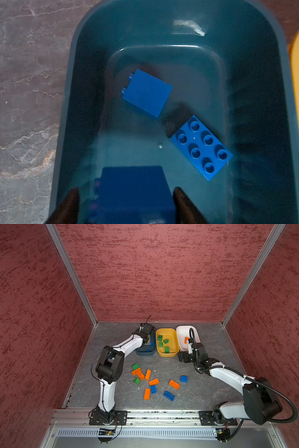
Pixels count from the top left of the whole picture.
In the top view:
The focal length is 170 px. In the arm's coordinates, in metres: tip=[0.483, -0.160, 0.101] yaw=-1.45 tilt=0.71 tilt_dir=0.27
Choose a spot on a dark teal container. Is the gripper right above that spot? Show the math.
Dark teal container: pixel (70, 59)
Where the gripper would land: (134, 173)
Error right in the picture ≈ -0.047 m
Error up in the picture ≈ 0.093 m
Picture right, in the arm's axes = (cos(yaw), sin(yaw)) = (cos(-1.45), sin(-1.45)) = (0.121, -0.993)
Picture up, in the arm's axes = (-sin(yaw), cos(yaw)) = (0.993, 0.121)
Move = error right × picture right + error up × picture up = -0.047 × (0.121, -0.993) + 0.093 × (0.993, 0.121) = (0.087, 0.058) m
Goal = tip + move = (0.483, -0.160) + (0.087, 0.058) = (0.570, -0.102) m
Length of the move = √(0.087² + 0.058²) = 0.105 m
Lined up (within 0.02 m)? 0.105 ≥ 0.02, so no
